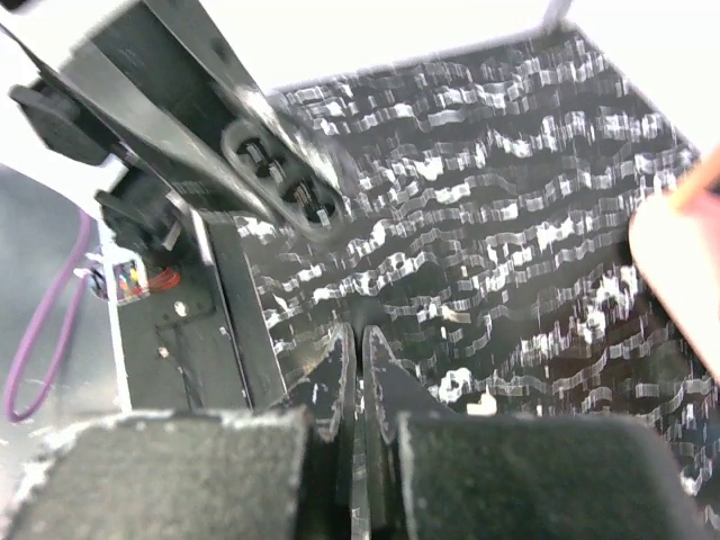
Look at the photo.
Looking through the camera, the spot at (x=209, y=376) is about 494 mm away.
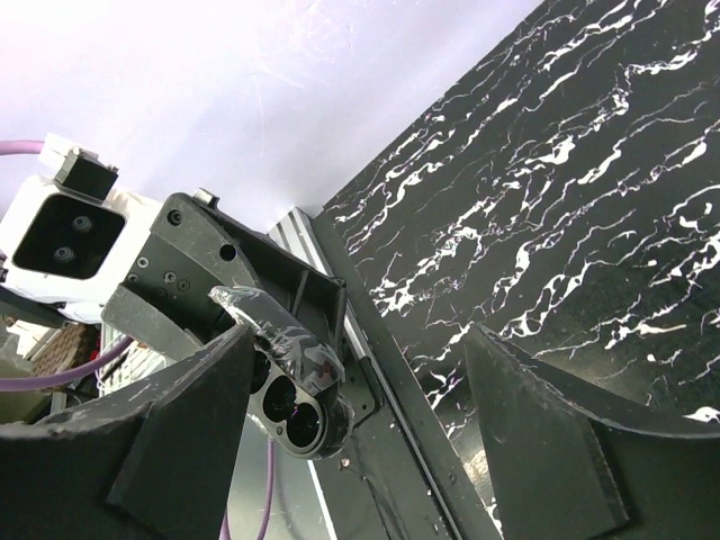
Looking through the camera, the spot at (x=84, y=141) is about 591 mm away.
